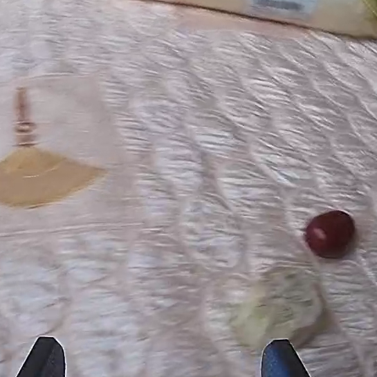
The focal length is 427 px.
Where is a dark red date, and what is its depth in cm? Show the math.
Location: (331, 233)
Edge pixels: (330, 210), (330, 260)
Span in pixels = 260 - 210 = 50 px
Physical span: about 2.3 cm
Distance = focal length * physical span / span in pixels = 427 * 2.3 / 50 = 19.6 cm
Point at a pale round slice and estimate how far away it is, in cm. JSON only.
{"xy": [276, 308], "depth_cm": 17.6}
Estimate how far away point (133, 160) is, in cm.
22.2
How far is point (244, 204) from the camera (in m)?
0.210
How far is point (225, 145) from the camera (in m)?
0.234
